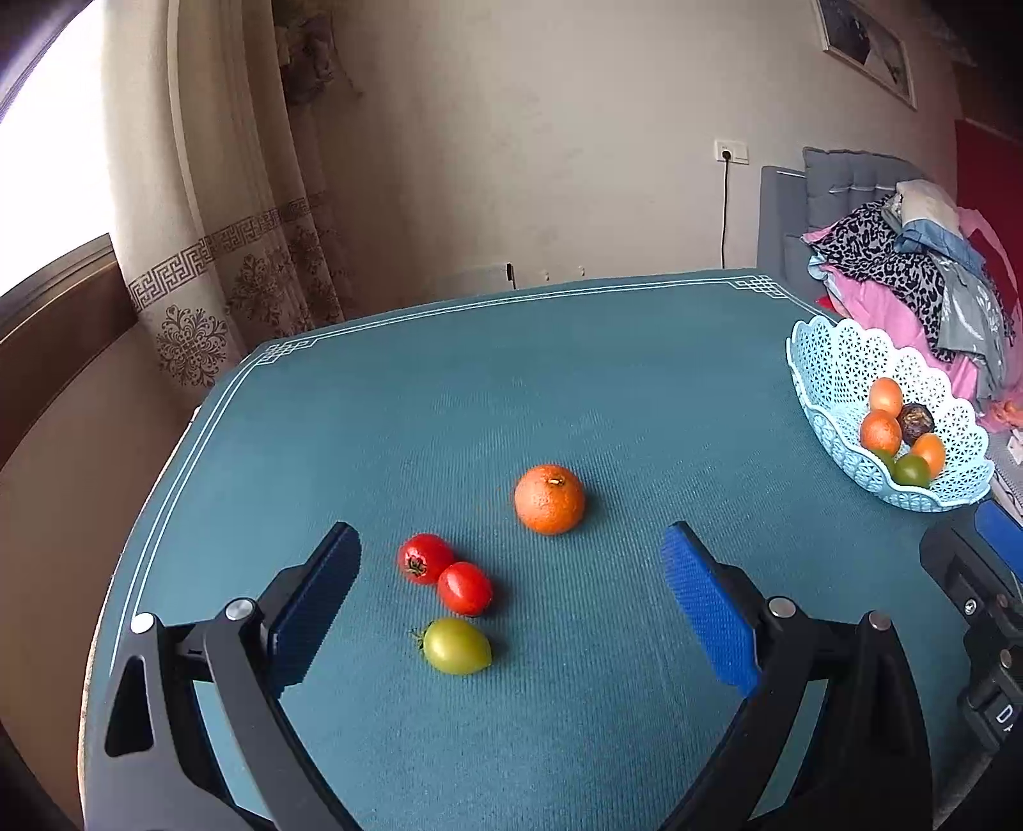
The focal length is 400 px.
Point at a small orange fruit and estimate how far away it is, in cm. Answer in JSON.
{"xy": [548, 495], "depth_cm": 20.2}
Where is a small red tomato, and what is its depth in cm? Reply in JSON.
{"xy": [463, 587], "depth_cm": 17.6}
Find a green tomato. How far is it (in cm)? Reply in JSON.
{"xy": [456, 647], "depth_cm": 15.1}
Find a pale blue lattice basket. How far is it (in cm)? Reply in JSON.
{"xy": [836, 365], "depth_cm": 26.3}
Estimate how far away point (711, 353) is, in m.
0.34
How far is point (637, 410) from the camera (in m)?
0.29
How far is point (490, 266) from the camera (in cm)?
137.5
